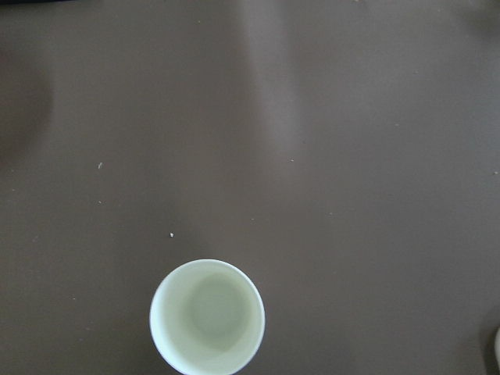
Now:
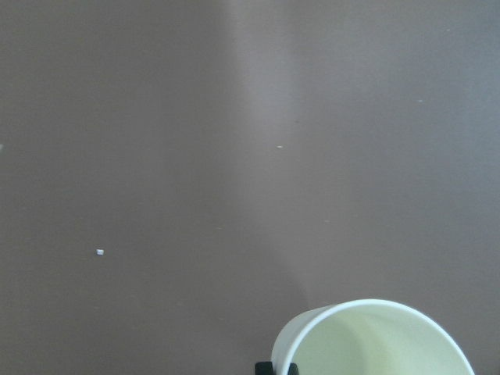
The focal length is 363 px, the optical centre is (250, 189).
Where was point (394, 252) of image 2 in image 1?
[347, 237]
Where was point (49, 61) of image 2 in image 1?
[109, 106]
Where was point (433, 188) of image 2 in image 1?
[376, 192]
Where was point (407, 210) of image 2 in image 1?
[357, 208]
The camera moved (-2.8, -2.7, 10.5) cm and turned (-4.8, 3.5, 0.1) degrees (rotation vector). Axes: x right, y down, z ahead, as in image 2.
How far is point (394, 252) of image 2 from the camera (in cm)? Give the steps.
Match in image 1: (347, 237)
Lens distortion: small
Corrected for the turn = (347, 237) rotated by (4.8, -3.5, -0.1) degrees = (323, 206)
Disparity in x = 323 - 394 = -71 px
Pixels from centre = 323 - 250 = 73 px
Depth = (focal length * move right - pixels from centre * move ahead) / disparity = (363 * (-2.8) - 73 * 10.5) / (-71) = (-1016.4 - 766.5) / (-71) = -1782.9 / (-71) = 25.1 cm
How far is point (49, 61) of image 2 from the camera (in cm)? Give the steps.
Match in image 1: (109, 106)
Lens distortion: small
Corrected for the turn = (109, 106) rotated by (4.8, -3.5, -0.1) degrees = (79, 71)
Disparity in x = 79 - 49 = 30 px
Pixels from centre = 79 - 250 = -171 px
Depth = (focal length * move right - pixels from centre * move ahead) / disparity = (363 * (-2.8) - (-171) * 10.5) / 30 = (-1016.4 - (-1795.5)) / 30 = 779.1 / 30 = 26.0 cm
